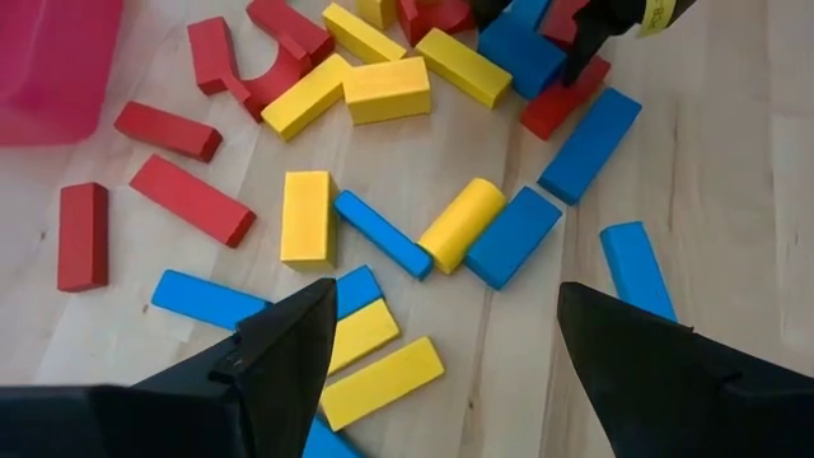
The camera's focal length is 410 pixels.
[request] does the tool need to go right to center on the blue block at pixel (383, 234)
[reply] No
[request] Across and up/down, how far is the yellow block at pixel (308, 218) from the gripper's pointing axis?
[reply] To center the yellow block at pixel (308, 218) on the tool axis, the gripper moves 7.7 centimeters to the left and 2.7 centimeters down.
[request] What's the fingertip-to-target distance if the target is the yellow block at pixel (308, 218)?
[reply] That's about 17.7 centimeters.
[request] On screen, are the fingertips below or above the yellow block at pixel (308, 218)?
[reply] In the picture, the fingertips are below the yellow block at pixel (308, 218).
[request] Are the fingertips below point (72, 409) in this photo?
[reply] No.
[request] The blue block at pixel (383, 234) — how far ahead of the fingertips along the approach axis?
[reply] The blue block at pixel (383, 234) is 15.2 centimeters ahead.
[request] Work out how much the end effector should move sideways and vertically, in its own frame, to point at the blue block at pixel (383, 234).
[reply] In the tool frame, pointing the fingers straight at the blue block at pixel (383, 234) calls for a shift of 2.8 centimeters to the left and 3.6 centimeters down.
